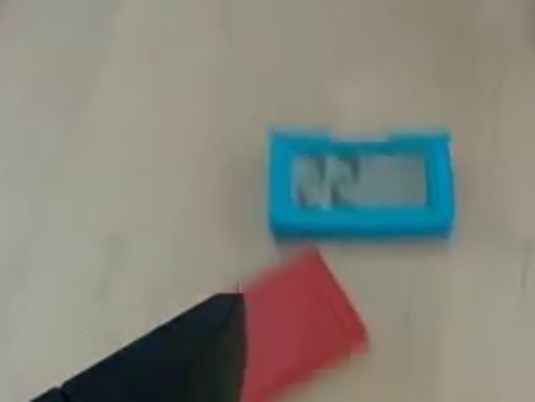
> Which way in the image, up or down, should the robot move the red block at <299, 327> to put it at the display?
up
> Is the display under 2.7 inches wide?
yes
> Picture the camera frozen in place: which way must the display move to reach the horizontal centre of the image?
left
